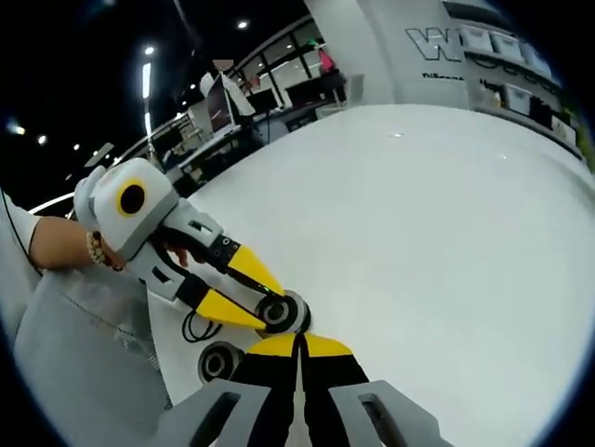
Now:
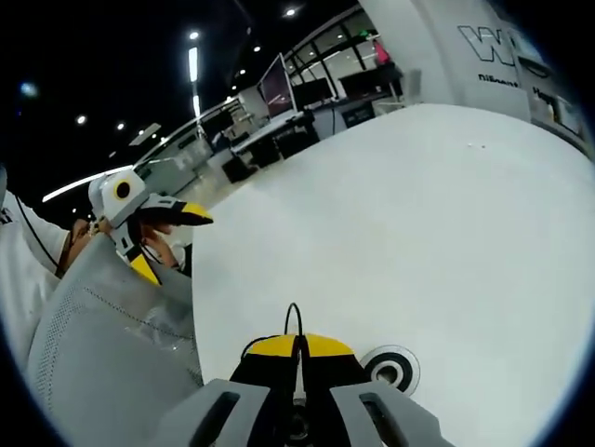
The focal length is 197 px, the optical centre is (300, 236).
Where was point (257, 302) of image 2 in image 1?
hidden
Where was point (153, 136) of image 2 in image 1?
[107, 156]
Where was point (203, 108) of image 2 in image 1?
[154, 126]
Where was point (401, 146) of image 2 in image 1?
[323, 146]
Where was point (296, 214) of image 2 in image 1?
[226, 214]
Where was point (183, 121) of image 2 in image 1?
[135, 140]
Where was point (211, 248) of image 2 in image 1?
hidden
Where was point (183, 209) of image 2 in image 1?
moved
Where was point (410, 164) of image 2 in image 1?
[326, 160]
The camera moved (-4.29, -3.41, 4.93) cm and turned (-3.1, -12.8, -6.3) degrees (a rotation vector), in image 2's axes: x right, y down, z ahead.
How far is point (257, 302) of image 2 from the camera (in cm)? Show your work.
Same point in image 1: hidden, so can't triangulate
Depth ≈ 19.8 cm
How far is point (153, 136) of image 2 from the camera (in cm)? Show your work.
Same point in image 1: (107, 156)
Lens distortion: too large to triangulate
Depth ≈ 358.7 cm
